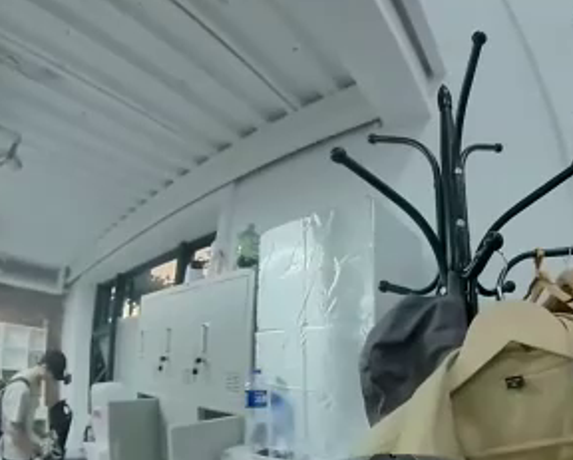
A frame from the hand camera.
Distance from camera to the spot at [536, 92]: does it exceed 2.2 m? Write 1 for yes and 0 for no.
0
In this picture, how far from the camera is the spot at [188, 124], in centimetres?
199.8 cm
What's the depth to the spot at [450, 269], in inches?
14.8 in
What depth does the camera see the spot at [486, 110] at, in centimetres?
112.9 cm
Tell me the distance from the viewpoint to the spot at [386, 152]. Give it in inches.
55.0 in
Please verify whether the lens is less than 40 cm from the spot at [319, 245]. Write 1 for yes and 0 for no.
0
